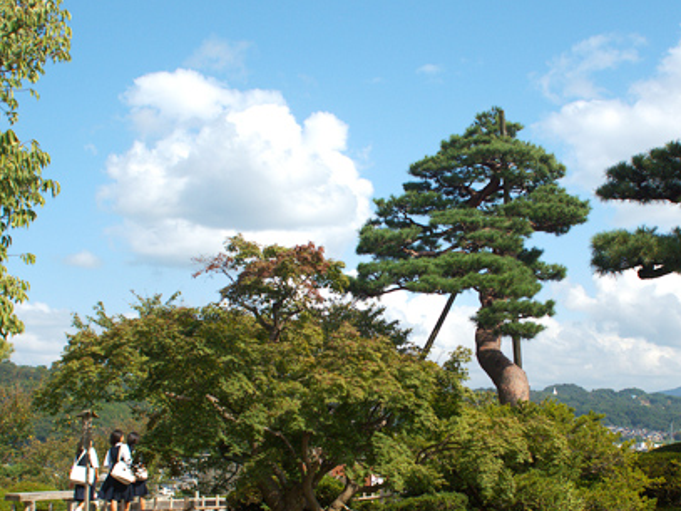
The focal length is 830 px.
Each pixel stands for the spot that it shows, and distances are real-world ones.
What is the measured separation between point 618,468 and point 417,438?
25.6 feet

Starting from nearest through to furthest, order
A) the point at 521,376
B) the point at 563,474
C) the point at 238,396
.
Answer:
the point at 238,396 → the point at 563,474 → the point at 521,376

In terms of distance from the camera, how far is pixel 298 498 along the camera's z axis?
14.5m

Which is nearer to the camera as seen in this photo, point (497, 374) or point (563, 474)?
point (563, 474)

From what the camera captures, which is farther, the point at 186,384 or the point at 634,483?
the point at 634,483

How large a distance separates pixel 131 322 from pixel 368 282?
49.7 feet

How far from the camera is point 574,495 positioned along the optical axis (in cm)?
1621

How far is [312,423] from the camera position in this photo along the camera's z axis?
514 inches

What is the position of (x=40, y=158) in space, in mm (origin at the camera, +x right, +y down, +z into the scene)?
(-3139, -999, 9221)

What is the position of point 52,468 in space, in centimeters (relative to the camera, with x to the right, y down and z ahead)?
(-1618, 1212, 4774)

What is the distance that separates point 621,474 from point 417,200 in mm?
14943

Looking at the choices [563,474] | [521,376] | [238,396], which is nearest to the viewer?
[238,396]

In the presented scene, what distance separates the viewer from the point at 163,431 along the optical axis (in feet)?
44.6

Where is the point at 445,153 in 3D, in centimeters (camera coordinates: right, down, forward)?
(413, -390, 3211)

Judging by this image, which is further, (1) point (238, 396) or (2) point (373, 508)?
(2) point (373, 508)

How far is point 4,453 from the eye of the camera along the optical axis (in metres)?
42.5

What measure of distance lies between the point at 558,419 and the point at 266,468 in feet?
28.9

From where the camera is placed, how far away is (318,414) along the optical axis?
13093 mm

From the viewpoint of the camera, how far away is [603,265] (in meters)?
23.1

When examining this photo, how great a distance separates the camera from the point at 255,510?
20145 millimetres

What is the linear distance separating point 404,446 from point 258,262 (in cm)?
992

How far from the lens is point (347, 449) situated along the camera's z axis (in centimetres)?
1337

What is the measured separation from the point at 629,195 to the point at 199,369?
1662cm
